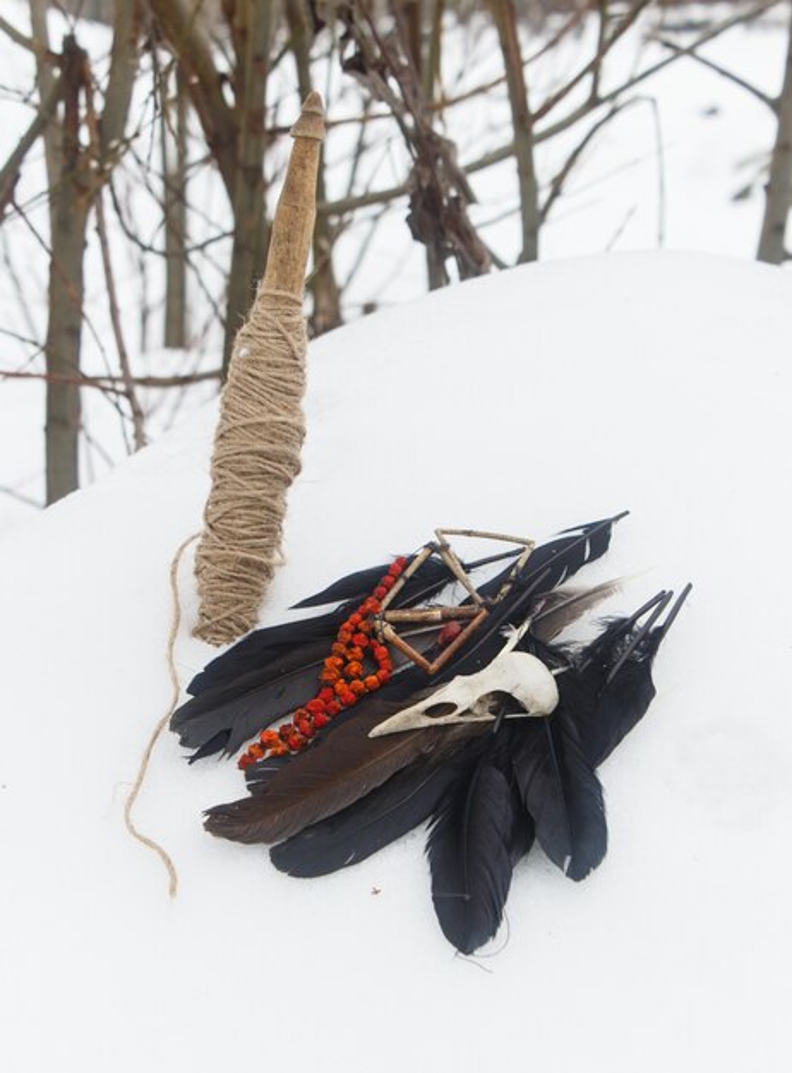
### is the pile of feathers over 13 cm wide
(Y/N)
Y

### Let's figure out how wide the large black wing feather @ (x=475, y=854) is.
Just about 3.9 cm.

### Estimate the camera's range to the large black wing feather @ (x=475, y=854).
It's roughly 75.6 cm from the lens.

